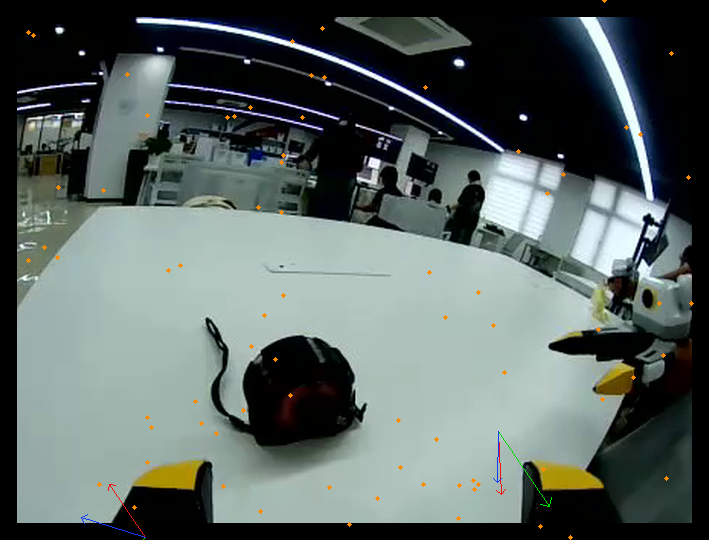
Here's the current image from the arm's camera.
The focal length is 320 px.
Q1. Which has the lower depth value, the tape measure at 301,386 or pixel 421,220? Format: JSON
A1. {"result": "tape measure at 301,386"}

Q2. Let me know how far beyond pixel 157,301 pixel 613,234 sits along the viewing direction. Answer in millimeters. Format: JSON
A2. {"result_mm": 3745}

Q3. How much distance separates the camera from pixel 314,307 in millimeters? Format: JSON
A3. {"result_mm": 497}

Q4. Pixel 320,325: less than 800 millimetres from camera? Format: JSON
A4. {"result": true}

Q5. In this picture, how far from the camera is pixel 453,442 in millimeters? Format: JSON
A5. {"result_mm": 273}

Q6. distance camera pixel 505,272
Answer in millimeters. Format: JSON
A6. {"result_mm": 1335}

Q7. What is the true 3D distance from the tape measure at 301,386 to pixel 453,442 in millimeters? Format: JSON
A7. {"result_mm": 173}

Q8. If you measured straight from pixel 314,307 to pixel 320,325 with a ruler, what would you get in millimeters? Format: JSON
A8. {"result_mm": 55}

